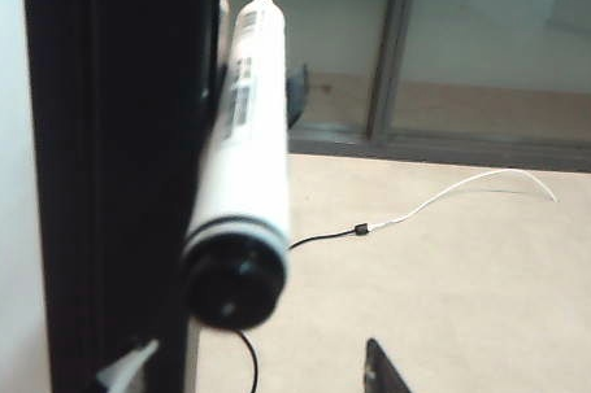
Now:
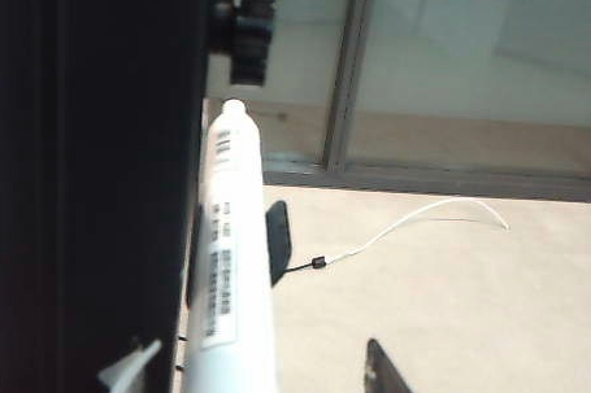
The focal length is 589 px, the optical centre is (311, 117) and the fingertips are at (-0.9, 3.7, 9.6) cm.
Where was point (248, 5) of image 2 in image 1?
out of view
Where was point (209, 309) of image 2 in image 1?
[228, 123]
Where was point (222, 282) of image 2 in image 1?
[240, 105]
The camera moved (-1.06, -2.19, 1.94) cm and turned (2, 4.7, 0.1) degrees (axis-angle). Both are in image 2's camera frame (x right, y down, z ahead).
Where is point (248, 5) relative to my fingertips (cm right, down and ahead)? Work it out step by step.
Match in image 1: out of view, so can't triangulate
Estimated depth ~ 9.6 cm
Right of the camera = (x - centre x) * depth / focal length = (248 - 311) * 9.6 / 589 = -1.0 cm
Down from the camera = (y - centre y) * depth / focal length = (5 - 117) * 9.6 / 589 = -1.8 cm
Offset = (right, down, depth) - fingertips = (-1.0, -1.8, 9.6) - (-0.9, 3.7, 9.6) = (-0.1, -5.5, 0.0) cm
Would closing now pinch that exact spot? no
